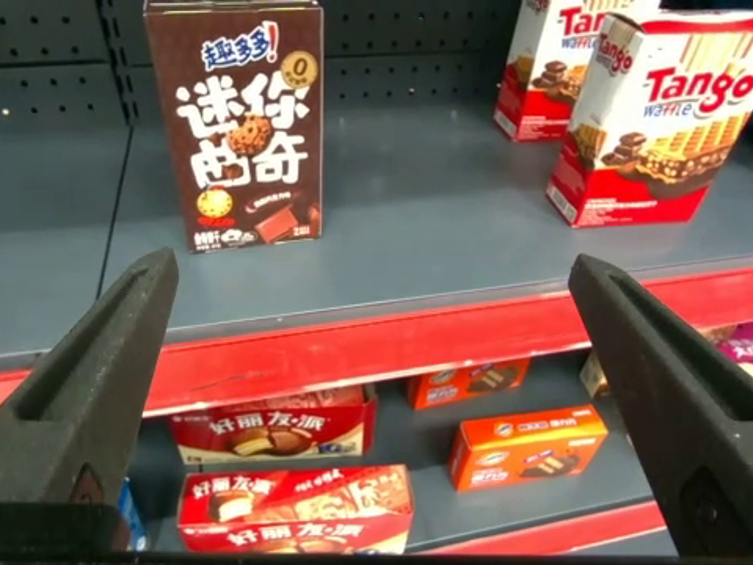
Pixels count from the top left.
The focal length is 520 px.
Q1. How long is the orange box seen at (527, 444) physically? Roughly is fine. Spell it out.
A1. Sixteen centimetres.

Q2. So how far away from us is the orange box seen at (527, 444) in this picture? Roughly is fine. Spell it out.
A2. Fifty-one centimetres.

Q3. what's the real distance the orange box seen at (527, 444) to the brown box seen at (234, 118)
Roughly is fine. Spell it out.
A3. Forty-three centimetres.

